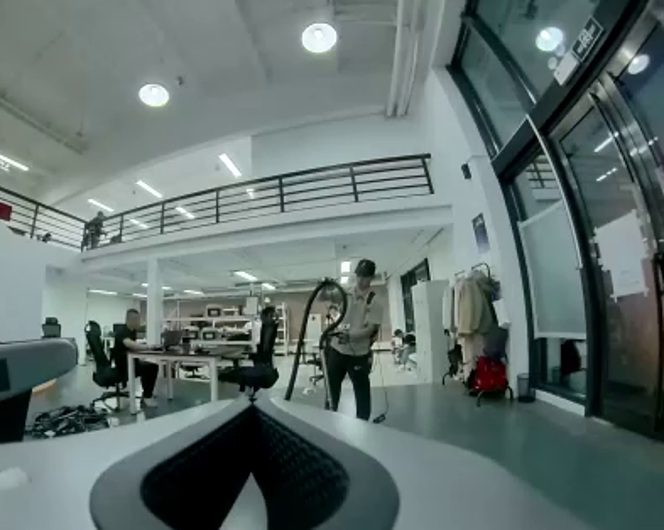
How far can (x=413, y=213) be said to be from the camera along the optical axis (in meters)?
3.868

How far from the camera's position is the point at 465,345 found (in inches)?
113.38

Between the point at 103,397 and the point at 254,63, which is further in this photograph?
the point at 254,63

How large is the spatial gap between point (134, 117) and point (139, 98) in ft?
1.962

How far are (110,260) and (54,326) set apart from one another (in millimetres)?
2118

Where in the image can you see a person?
[353,341]

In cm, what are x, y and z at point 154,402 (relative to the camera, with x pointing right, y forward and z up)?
(-203.0, 229.9, -168.6)

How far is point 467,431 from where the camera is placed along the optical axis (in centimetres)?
191.5

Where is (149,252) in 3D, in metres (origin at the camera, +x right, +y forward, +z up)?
(-3.371, 3.951, 0.274)

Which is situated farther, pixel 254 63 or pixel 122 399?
pixel 254 63

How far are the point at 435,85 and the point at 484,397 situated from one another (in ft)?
13.235

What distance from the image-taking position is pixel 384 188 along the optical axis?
420.8cm

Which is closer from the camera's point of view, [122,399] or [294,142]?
[122,399]

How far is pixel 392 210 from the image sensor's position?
3841 millimetres

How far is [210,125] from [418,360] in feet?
19.874

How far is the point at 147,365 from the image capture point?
8.088ft

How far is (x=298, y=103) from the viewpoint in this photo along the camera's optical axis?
4393 millimetres

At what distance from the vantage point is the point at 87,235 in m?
4.340
